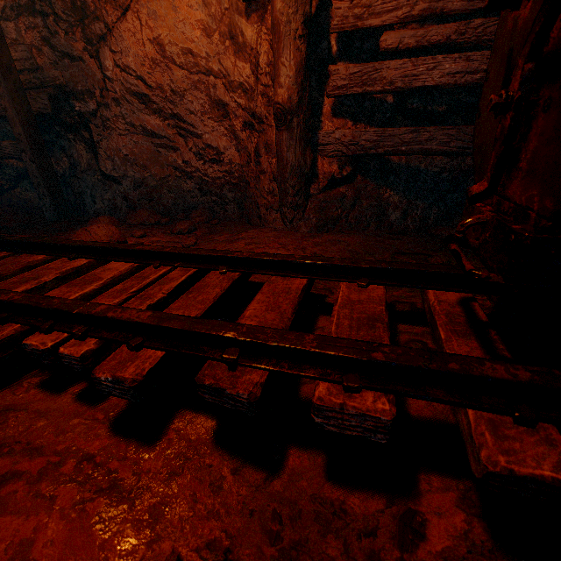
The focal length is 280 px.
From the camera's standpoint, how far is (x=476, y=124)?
1.21 m

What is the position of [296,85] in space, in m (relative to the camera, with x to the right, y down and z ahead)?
(0.14, -1.72, 2.47)

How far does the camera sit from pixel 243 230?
3156 mm

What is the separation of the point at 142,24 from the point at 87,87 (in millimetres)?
1245

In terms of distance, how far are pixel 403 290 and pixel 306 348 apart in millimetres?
1342

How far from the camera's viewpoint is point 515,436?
0.72m

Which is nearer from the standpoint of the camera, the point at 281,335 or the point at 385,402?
the point at 385,402

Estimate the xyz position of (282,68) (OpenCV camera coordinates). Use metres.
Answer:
(0.02, -1.84, 2.44)

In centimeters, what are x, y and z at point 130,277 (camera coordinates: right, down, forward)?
(-99, -2, 185)

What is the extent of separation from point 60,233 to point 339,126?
10.3 feet

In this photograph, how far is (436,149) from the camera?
2645 mm

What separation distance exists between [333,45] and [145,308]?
2.97 m

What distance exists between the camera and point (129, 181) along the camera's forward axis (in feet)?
13.1

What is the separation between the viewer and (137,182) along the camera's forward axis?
3.99m

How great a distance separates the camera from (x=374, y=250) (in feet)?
8.56

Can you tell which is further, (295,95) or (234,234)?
(234,234)

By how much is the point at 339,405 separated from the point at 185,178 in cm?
400

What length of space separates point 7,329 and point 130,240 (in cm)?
164

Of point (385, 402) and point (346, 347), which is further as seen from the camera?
point (346, 347)

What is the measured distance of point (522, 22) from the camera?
0.89 meters

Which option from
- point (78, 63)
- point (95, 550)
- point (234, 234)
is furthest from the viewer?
point (78, 63)

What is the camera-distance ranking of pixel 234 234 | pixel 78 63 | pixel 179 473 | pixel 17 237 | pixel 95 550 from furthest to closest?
pixel 78 63 → pixel 234 234 → pixel 17 237 → pixel 179 473 → pixel 95 550

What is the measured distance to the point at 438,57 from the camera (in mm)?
2375
